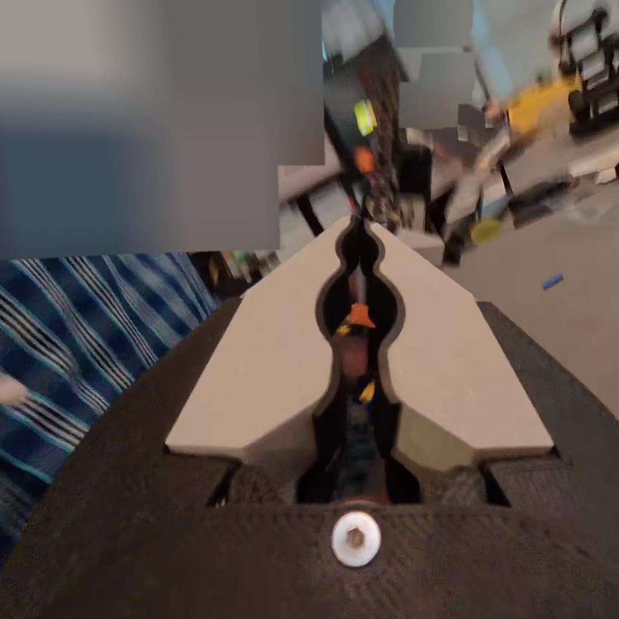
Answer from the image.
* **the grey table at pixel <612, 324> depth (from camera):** 12 inches.
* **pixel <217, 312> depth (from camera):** 4 inches.
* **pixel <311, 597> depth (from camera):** 2 inches.
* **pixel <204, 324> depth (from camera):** 4 inches.
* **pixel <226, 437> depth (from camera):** 3 inches.
